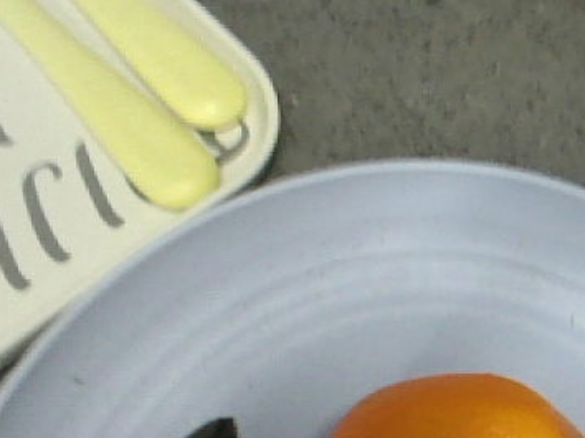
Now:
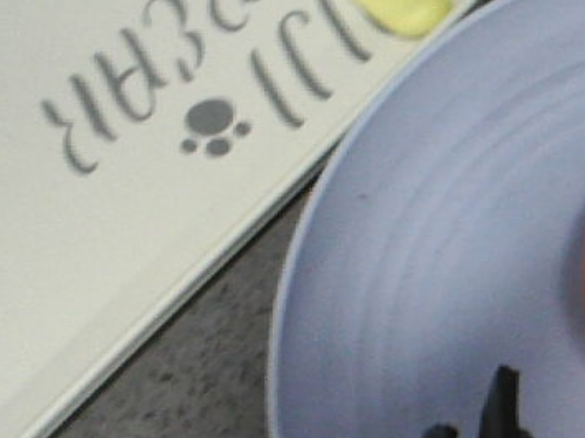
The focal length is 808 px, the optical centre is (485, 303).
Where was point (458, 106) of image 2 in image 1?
[205, 290]
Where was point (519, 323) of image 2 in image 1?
out of view
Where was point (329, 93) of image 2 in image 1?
[66, 256]
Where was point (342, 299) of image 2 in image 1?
out of view
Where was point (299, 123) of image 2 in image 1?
[25, 284]
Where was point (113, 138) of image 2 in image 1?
out of view
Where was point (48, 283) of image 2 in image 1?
out of view
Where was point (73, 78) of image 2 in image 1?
out of view
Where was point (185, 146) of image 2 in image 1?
out of view
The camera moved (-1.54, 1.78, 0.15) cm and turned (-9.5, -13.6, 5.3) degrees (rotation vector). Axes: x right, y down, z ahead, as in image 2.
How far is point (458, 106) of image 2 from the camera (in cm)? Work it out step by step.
Match in image 1: (205, 290)
Lens distortion: small
Without the rotation = (205, 290) rotated by (9.5, 13.6, -5.3) degrees = (399, 175)
Disparity in y = 175 - 106 = 69 px
Pixels from centre = 175 - 303 = -128 px
Depth = (focal length × move down - pixels from centre × move ahead) / disparity = (808 × 1.78 - (-128) × 0.15) / 69 = (1438.24 - (-19.2)) / 69 = 1457.44 / 69 = 21.1 cm
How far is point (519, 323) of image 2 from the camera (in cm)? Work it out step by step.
Match in image 1: out of view, so can't triangulate
Depth by eye ≈ 21.6 cm
